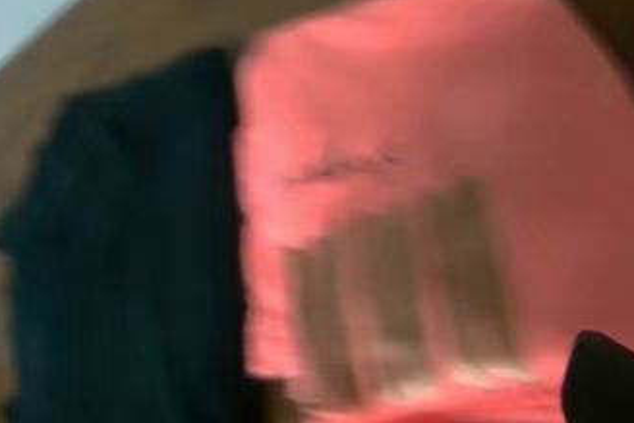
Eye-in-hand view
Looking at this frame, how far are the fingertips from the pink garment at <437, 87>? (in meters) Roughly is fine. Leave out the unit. 0.13
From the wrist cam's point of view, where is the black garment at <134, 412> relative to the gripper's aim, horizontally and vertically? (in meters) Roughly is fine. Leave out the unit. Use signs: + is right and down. -0.05, 0.14
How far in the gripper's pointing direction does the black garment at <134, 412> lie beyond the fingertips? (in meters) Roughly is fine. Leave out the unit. 0.12
